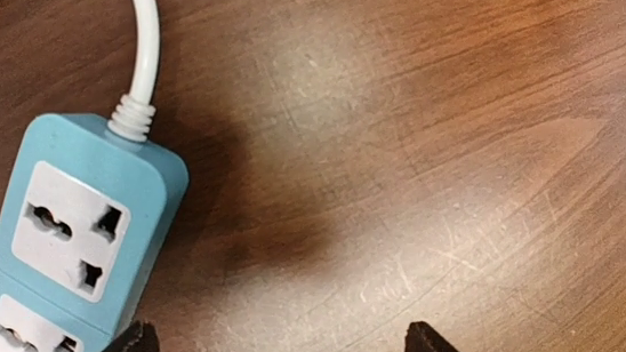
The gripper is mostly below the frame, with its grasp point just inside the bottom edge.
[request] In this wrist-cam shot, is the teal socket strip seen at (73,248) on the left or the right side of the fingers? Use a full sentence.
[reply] The side of the gripper that the teal socket strip seen at (73,248) is on is the left.
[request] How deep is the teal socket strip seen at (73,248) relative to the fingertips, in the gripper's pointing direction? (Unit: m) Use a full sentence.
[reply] The remaining forward travel before the fingers are even with the teal socket strip seen at (73,248) is 0.015 m.
